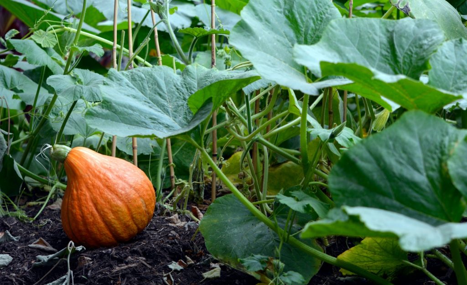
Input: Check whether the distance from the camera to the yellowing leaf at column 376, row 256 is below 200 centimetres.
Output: Yes
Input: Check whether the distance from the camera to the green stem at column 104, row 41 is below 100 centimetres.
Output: No
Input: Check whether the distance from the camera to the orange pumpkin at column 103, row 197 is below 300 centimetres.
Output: Yes
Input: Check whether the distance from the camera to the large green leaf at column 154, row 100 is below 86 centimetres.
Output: No
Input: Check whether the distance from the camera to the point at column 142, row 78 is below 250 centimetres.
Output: Yes
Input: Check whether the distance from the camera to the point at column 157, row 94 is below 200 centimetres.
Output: Yes
